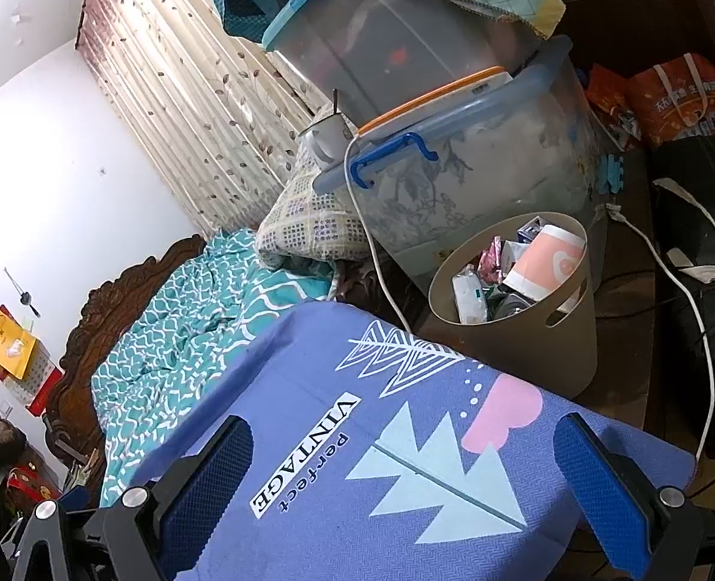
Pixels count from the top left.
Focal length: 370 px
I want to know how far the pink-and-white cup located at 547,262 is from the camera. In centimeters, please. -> Roughly 35.7 centimeters from the viewpoint.
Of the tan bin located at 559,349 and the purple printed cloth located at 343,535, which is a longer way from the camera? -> The tan bin is deeper.
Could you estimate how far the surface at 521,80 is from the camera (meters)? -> Maybe 0.381 meters.
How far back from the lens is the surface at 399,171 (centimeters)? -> Around 56.6 centimeters.
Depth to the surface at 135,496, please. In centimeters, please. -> It's about 7.0 centimeters away.
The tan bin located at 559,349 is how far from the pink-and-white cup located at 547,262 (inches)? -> Roughly 4.0 inches in a straight line.
